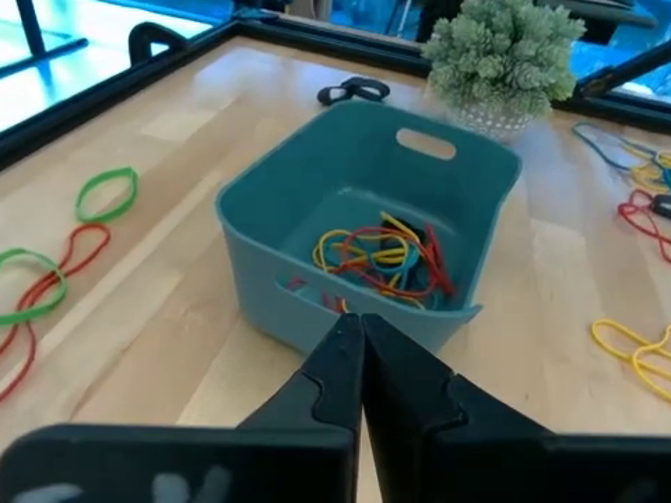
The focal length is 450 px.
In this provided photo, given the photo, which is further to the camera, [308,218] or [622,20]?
[622,20]

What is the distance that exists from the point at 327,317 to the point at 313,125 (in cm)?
15.2

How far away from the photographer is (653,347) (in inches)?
12.57

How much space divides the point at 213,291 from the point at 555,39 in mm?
394

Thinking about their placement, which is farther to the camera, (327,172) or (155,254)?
(327,172)

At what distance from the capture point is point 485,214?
1.123 ft

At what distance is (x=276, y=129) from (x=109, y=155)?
0.557 ft

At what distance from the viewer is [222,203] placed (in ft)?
0.77

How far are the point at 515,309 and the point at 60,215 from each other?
0.34 meters

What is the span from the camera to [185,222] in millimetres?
338

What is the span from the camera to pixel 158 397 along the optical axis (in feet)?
0.75

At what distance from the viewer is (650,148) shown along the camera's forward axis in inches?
22.98

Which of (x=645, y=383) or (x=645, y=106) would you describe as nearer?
(x=645, y=383)

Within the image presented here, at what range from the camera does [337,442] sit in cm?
3.5

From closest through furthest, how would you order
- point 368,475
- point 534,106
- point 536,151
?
point 368,475 → point 534,106 → point 536,151

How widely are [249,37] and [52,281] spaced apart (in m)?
0.55

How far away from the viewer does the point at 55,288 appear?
0.27 meters

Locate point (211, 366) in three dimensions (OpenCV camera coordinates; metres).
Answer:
(-0.070, 0.064, 0.248)

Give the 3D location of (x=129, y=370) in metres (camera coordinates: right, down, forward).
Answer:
(-0.112, 0.065, 0.237)

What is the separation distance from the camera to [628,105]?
0.64 meters

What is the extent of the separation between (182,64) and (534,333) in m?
0.51

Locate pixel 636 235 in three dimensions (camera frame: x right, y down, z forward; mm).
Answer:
(274, -15, 431)

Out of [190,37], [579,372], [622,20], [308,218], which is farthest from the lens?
[622,20]
